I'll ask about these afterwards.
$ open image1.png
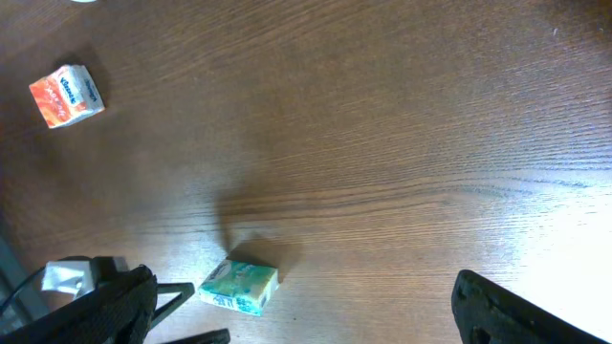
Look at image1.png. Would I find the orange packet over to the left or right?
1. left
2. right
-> 1
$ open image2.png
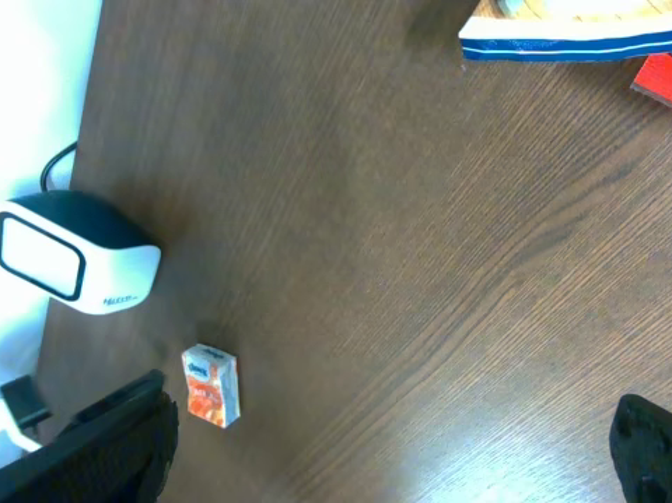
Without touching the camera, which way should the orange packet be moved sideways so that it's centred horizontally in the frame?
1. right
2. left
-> 1
